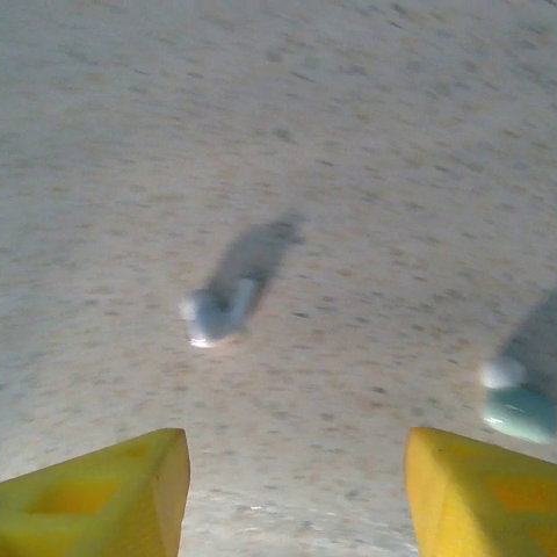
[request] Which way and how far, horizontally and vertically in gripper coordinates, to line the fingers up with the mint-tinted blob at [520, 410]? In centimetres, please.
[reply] 6.7 centimetres right; 2.0 centimetres down
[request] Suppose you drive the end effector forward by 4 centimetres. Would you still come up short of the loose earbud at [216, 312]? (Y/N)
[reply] Y
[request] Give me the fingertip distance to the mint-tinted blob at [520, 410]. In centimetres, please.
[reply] 7.8 centimetres
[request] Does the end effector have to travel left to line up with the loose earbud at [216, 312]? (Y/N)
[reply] Y
